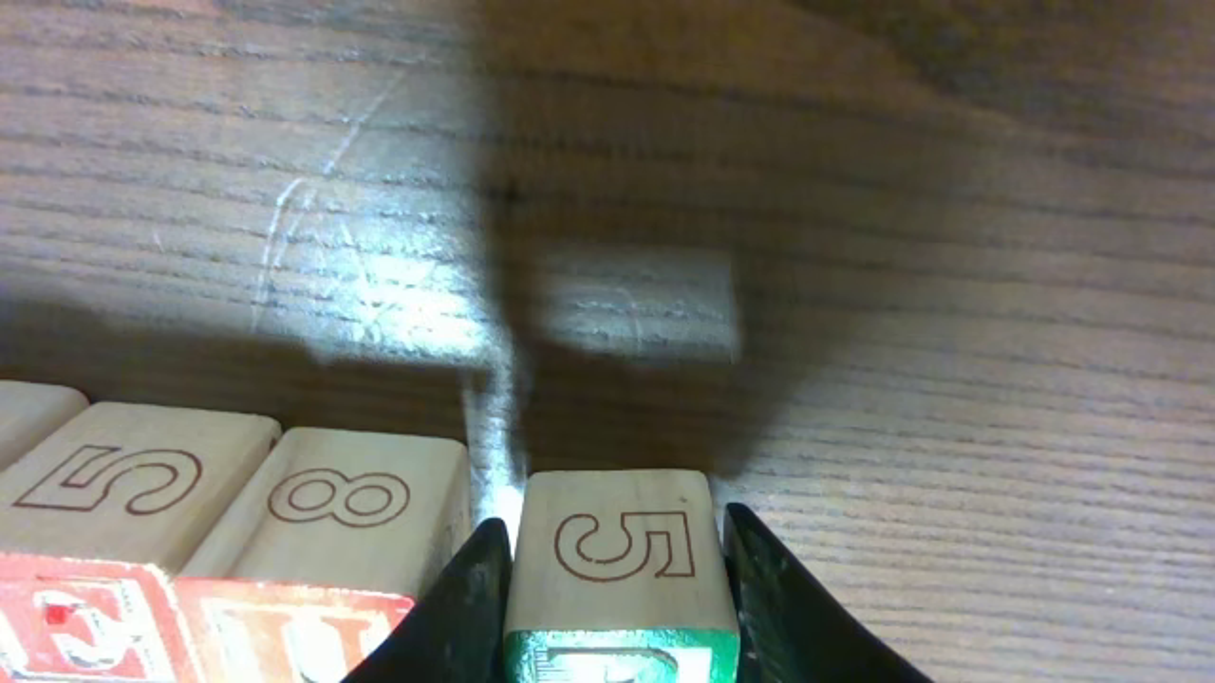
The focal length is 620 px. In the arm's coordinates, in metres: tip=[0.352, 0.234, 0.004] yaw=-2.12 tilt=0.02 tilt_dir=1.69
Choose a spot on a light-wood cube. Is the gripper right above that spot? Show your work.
Light-wood cube: pixel (621, 606)
Going straight down, the gripper lands at: (600, 564)
Offset right in the image ~ 0.003 m
Offset up in the image ~ 0.007 m, ignoring height (the point only appears below the landing spot because of the viewpoint)
Image right, in the arm's axes = (cos(yaw), sin(yaw)) = (cos(-2.12), sin(-2.12)) = (-0.522, -0.853)
Image up, in the arm's axes = (-sin(yaw), cos(yaw)) = (0.853, -0.522)
Move = offset right * image right + offset up * image up = 0.003 * (-0.522, -0.853) + 0.007 * (0.853, -0.522) = (0.004, -0.006) m
New position = tip + move = (0.352, 0.234) + (0.004, -0.006) = (0.356, 0.228) m
Length of the move = sqrt(0.004**2 + (-0.006)**2) = 0.007 m
Lined up (within 0.02 m)? 0.007 < 0.02, so yes
